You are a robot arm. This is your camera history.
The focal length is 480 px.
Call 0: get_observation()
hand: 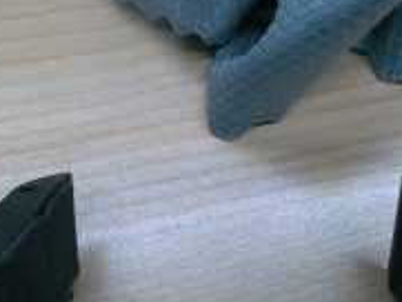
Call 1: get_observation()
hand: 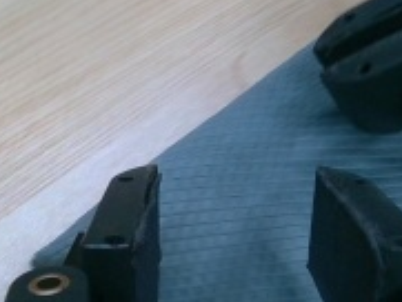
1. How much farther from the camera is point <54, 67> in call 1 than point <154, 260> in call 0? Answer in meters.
0.051 m
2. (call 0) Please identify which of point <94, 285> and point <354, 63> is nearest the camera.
point <94, 285>
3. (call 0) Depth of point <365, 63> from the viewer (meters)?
0.136 m
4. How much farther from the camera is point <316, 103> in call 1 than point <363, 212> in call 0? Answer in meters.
0.027 m
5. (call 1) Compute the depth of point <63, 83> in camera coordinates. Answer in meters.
0.150 m
